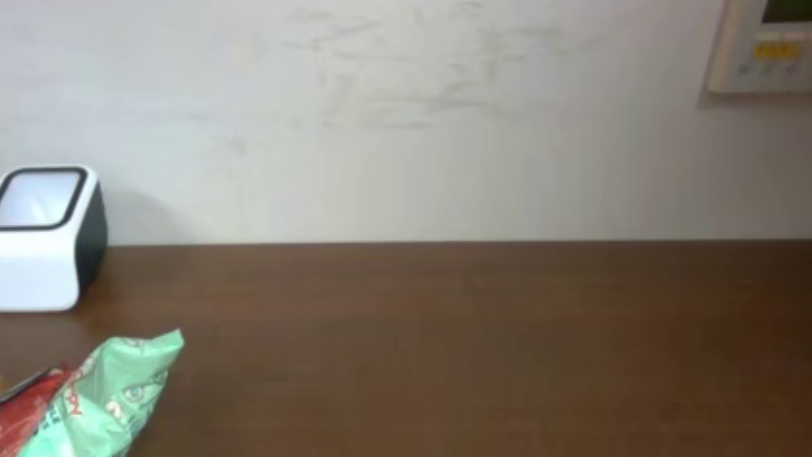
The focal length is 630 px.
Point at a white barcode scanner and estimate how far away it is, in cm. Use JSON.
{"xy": [37, 243], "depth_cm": 49.5}
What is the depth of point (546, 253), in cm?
60.1
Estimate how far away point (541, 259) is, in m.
0.593
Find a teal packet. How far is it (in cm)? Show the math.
Pixel: (101, 405)
Opposite edges: (52, 398), (127, 445)
Apparent size = sqrt((127 - 52)^2 + (445 - 398)^2) = 89 px
Actual size ≈ 4.8 cm
Distance from the camera = focal length * actual size / apparent size = 630 * 4.8 / 89 = 34.0 cm
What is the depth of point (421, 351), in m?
0.455
